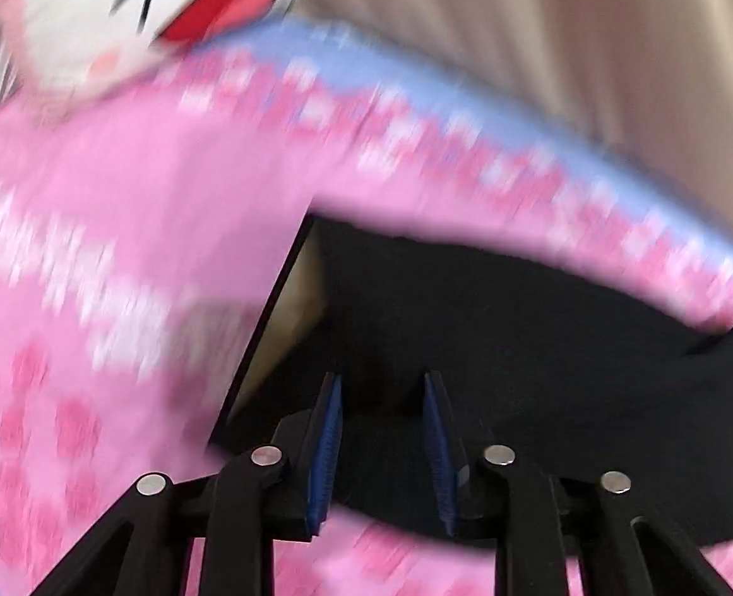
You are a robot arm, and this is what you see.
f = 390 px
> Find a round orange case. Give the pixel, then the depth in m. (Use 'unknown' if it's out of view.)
unknown
> Point to the pink patterned blanket. (Use 'unknown' if it's out of view.)
86,263
